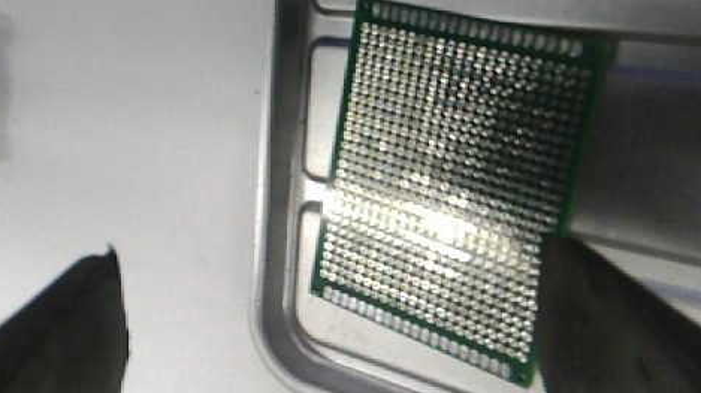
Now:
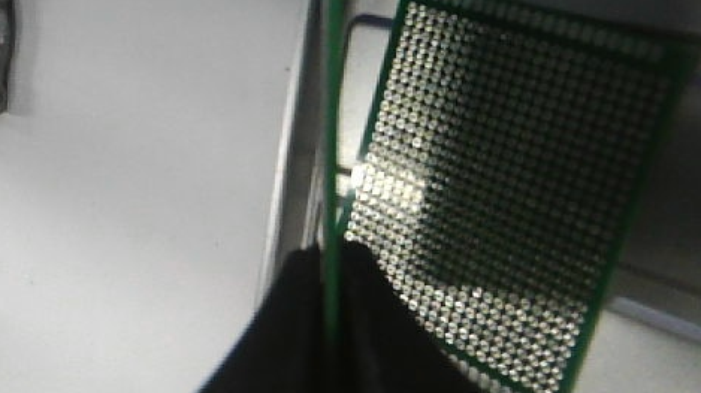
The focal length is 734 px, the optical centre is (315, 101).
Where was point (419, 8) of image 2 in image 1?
[371, 27]
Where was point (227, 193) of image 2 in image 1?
[211, 212]
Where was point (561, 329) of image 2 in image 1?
[525, 296]
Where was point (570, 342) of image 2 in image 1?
[533, 307]
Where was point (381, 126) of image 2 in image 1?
[349, 134]
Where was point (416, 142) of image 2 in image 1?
[381, 146]
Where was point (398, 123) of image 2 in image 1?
[363, 130]
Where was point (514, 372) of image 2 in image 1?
[489, 341]
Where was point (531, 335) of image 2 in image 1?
[500, 305]
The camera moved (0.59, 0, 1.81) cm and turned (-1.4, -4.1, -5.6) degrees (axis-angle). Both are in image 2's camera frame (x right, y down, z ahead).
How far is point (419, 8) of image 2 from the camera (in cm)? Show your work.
In image 1: (371, 27)
Lens distortion: small
Corrected for the turn = (371, 27) rotated by (1.4, 4.1, 5.6) degrees = (432, 17)
Shift in x = 432 - 419 = 13 px
Pixels from centre = 432 - 315 = 117 px
Depth = (focal length * move right - pixels from centre * move ahead) / shift = (734 * 0.59 - 117 * 1.81) / 13 = (433.06 - 211.77) / 13 = 221.29 / 13 = 17.0 cm
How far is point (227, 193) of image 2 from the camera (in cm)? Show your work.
In image 1: (211, 212)
Lens distortion: small
Corrected for the turn = (211, 212) rotated by (1.4, 4.1, 5.6) degrees = (255, 185)
Shift in x = 255 - 227 = 28 px
Pixels from centre = 255 - 315 = -60 px
Depth = (focal length * move right - pixels from centre * move ahead) / shift = (734 * 0.59 - (-60) * 1.81) / 28 = (433.06 - (-108.6)) / 28 = 541.66 / 28 = 19.3 cm
